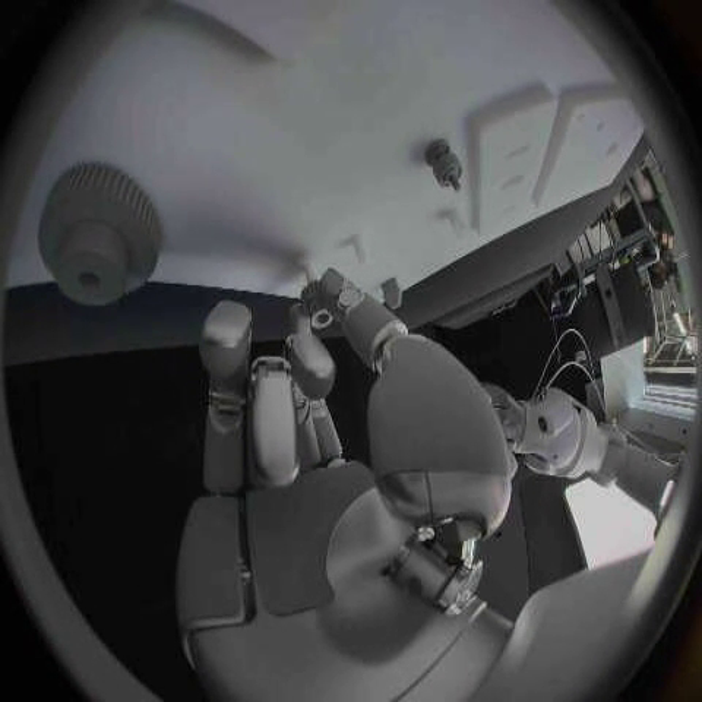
Between the surface at (414, 154) and the surface at (212, 294), the one that comes first in depth is the surface at (414, 154).
Looking through the camera, the surface at (299, 259) is about 13.1 cm away.
From the lens, the surface at (421, 263) is about 20.0 cm away.
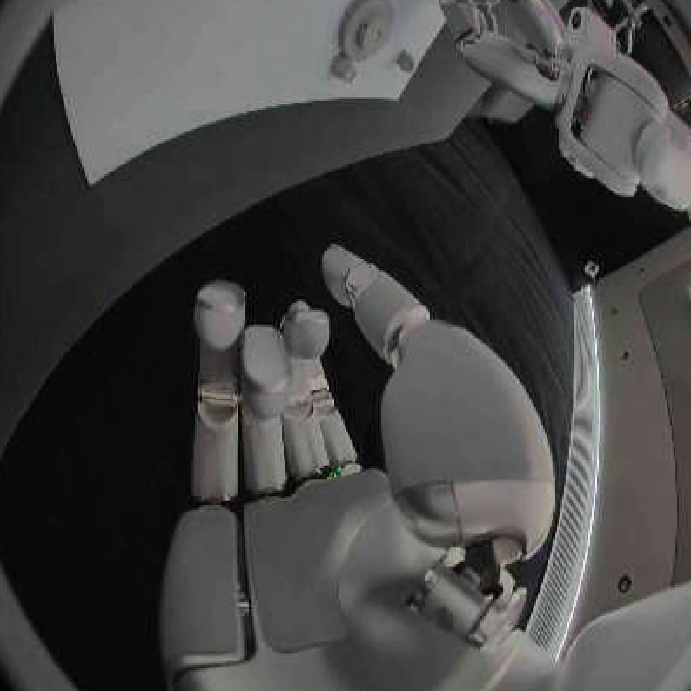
Between the surface at (187, 185) and the surface at (237, 108), the one that comes first in depth is the surface at (237, 108).
Looking through the camera, the surface at (241, 195) is about 25.8 cm away.
From the lens, the surface at (197, 216) is about 22.4 cm away.
